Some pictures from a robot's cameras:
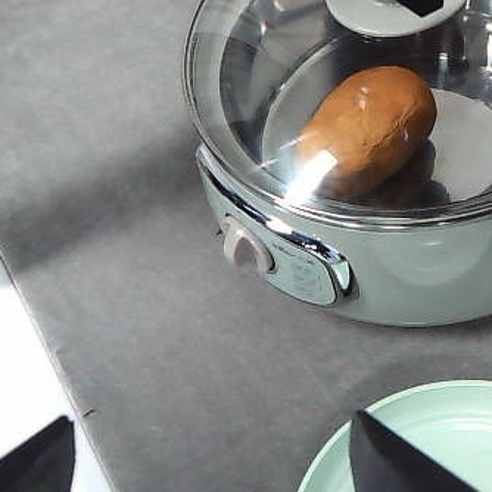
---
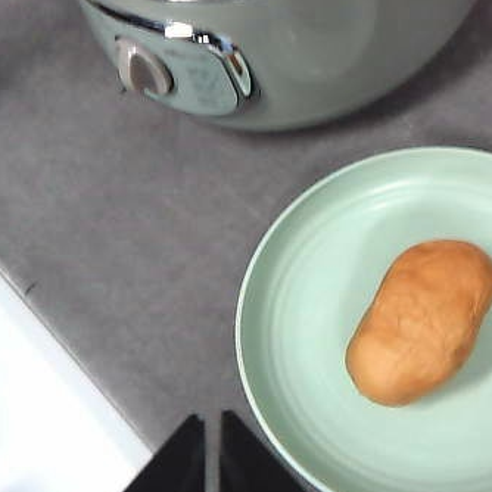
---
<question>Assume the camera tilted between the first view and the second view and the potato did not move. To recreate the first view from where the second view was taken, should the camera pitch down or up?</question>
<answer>down</answer>
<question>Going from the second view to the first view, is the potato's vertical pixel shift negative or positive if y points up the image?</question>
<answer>positive</answer>
